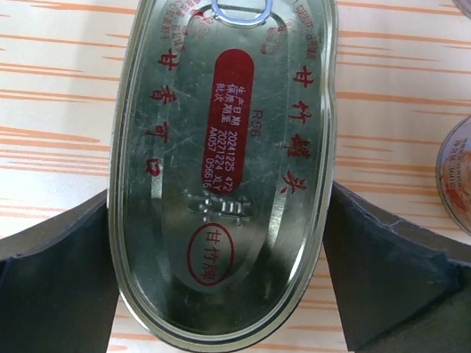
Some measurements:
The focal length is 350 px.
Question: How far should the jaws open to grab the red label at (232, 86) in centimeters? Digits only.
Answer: 1.3

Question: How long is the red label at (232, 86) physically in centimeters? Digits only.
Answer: 4.7

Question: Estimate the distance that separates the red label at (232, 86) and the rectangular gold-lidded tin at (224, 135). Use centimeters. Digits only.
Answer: 1.6

